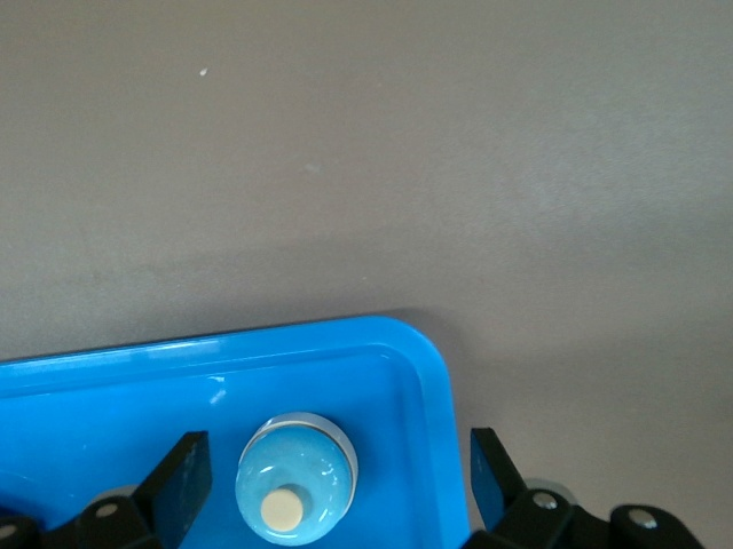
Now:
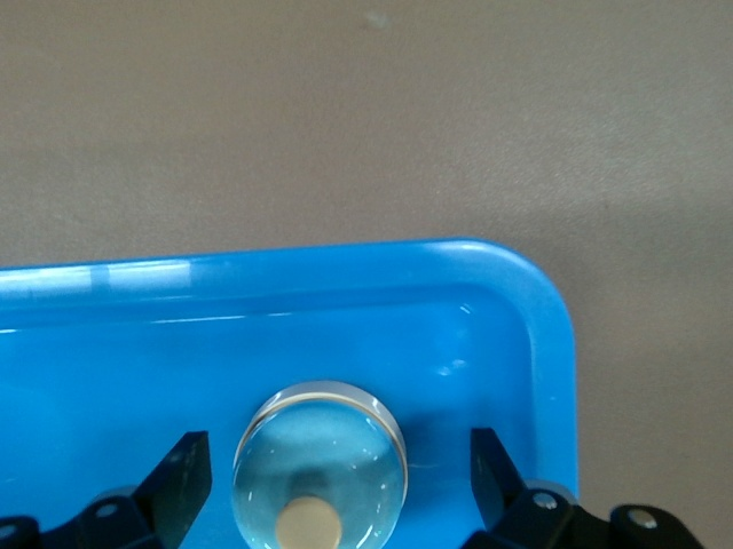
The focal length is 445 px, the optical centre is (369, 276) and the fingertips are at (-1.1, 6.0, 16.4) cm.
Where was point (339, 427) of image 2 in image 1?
[304, 444]
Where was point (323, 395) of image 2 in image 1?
[296, 422]
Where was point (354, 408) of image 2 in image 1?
[315, 430]
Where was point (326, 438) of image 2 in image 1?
[296, 451]
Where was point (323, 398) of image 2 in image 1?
[296, 424]
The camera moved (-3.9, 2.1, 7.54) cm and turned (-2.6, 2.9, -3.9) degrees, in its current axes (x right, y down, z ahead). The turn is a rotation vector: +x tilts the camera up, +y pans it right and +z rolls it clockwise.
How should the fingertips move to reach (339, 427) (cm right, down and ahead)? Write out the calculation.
In image 1: (304, 444)
Lens distortion: small
Without the rotation = (304, 444) rotated by (2.6, -2.9, 3.9) degrees = (271, 417)
Shift in x = 271 - 339 = -68 px
Pixels from centre = 271 - 369 = -98 px
Depth = (focal length * move right - pixels from centre * move ahead) / shift = (445 * (-3.9) - (-98) * 7.54) / (-68) = (-1735.5 - (-738.92)) / (-68) = -996.58 / (-68) = 14.7 cm
Right of the camera = (x - centre x) * depth / focal length = (339 - 369) * 14.7 / 445 = -1.0 cm
Down from the camera = (y - centre y) * depth / focal length = (427 - 276) * 14.7 / 445 = 5.0 cm
Offset = (right, down, depth) - fingertips = (-1.0, 5.0, 14.7) - (-1.1, 6.0, 16.4) = (0.1, -1.0, -1.7) cm
Would the fingertips close on that exact spot? maybe
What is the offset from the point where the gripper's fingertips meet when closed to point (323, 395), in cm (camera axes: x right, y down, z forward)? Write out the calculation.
In image 1: (296, 422)
Lens distortion: small
Without the rotation = (296, 422) rotated by (2.6, -2.9, 3.9) degrees = (265, 395)
Shift in x = 265 - 323 = -58 px
Pixels from centre = 265 - 369 = -104 px
Depth = (focal length * move right - pixels from centre * move ahead) / shift = (445 * (-3.9) - (-104) * 7.54) / (-58) = (-1735.5 - (-784.16)) / (-58) = -951.34 / (-58) = 16.4 cm
Right of the camera = (x - centre x) * depth / focal length = (323 - 369) * 16.4 / 445 = -1.7 cm
Down from the camera = (y - centre y) * depth / focal length = (395 - 276) * 16.4 / 445 = 4.4 cm
Offset = (right, down, depth) - fingertips = (-1.7, 4.4, 16.4) - (-1.1, 6.0, 16.4) = (-0.6, -1.6, 0.0) cm
Would the fingertips close on that exact spot? maybe
